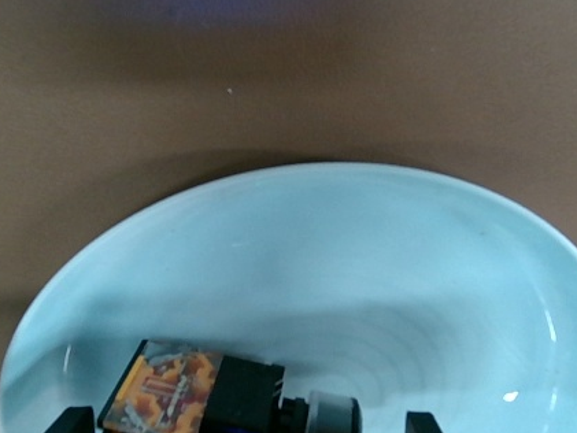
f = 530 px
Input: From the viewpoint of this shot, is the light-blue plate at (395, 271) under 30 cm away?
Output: yes
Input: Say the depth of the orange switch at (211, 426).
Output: 13.3 cm
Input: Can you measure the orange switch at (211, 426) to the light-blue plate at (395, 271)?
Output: 6.5 cm
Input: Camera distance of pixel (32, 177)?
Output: 13.4 cm
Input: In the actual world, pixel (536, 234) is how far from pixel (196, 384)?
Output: 10.0 cm
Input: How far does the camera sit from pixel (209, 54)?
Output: 12.4 cm
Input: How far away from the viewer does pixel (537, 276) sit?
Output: 15.0 cm
